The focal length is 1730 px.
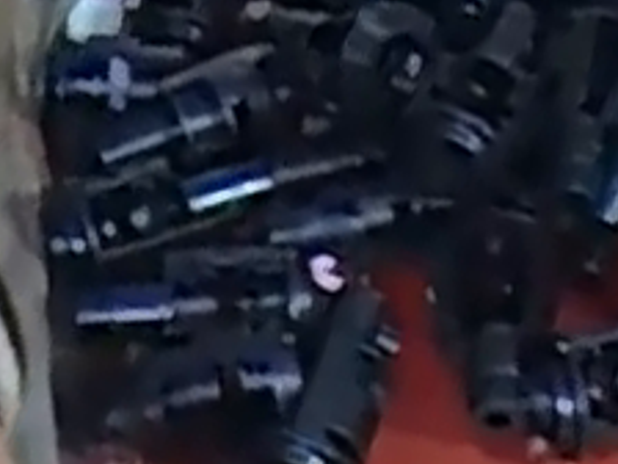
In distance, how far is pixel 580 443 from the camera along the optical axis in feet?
1.226

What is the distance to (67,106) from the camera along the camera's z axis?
429 mm

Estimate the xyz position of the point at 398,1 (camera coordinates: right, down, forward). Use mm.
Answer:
(21, -55, 415)

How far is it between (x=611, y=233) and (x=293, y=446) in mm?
96

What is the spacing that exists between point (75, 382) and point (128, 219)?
0.048 metres

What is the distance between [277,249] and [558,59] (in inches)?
3.09

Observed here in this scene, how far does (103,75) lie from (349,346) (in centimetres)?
11.8

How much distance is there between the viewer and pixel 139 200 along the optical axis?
1.365 feet

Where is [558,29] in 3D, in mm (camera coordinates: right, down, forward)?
(60, -48, 414)

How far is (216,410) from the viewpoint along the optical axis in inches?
14.87

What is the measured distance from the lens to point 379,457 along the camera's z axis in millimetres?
382

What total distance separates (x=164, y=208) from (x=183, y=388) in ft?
0.200

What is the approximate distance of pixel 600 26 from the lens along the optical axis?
417 mm

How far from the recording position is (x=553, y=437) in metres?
0.381

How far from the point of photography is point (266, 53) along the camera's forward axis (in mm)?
430

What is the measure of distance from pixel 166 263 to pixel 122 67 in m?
0.072

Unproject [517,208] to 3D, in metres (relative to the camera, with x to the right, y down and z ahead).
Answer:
(0.048, -0.005, 0.404)

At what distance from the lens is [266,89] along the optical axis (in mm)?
426
